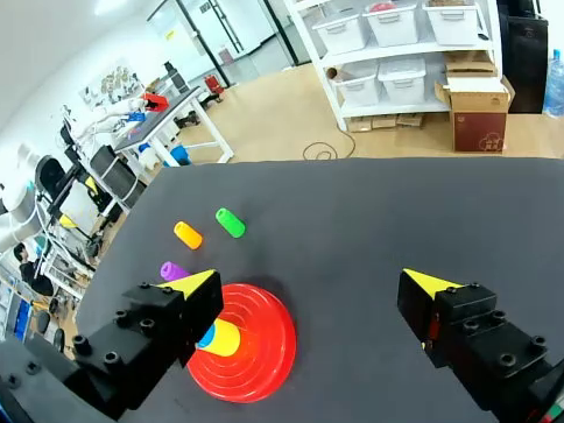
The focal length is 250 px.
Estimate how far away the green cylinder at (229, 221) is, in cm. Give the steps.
Actual size ≈ 6.1 cm
Edge pixels: (218, 210), (243, 235)
Size in pixels = √((243 - 218)² + (235 - 210)²) = 35 px
Distance from the camera = focal length × actual size / size in pixels = 250 × 6.1 / 35 = 43.6 cm
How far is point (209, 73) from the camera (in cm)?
401.7
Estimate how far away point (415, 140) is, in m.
1.539
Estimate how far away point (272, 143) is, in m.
2.130
